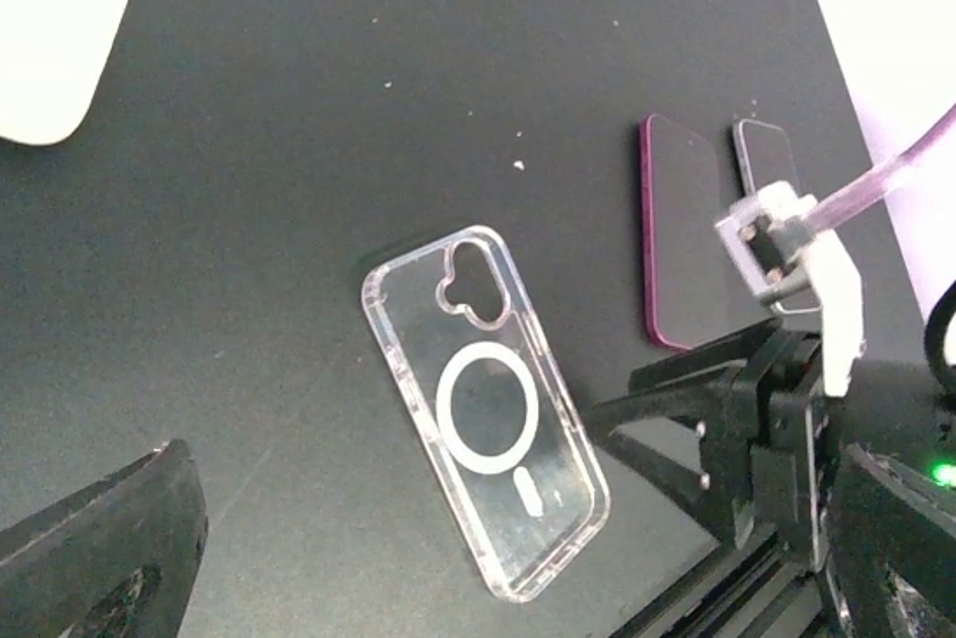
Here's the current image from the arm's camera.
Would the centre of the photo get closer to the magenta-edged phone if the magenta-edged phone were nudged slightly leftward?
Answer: yes
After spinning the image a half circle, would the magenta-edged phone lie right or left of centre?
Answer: left
